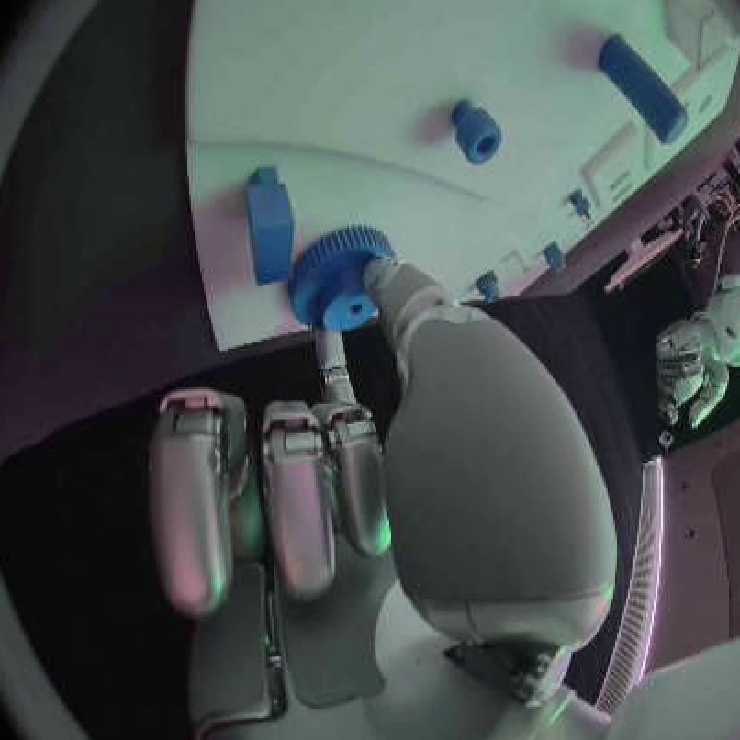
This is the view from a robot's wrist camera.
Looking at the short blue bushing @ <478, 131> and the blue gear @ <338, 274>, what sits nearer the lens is the short blue bushing.
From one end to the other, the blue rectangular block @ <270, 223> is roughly 3.1 cm.
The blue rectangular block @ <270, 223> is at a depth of 5.7 cm.
